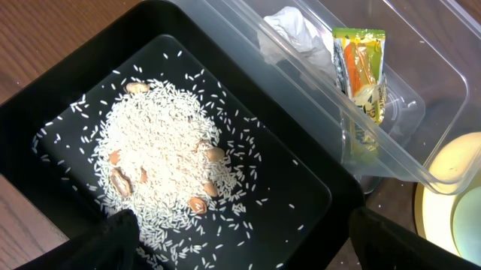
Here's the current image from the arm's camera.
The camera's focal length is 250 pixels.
Ignoring sideways offset, the shallow black rectangular tub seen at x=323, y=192 is ahead of the fingertips along the gripper's pointing direction by 13 cm.
In the photo, the shallow black rectangular tub is found to the right of the gripper.
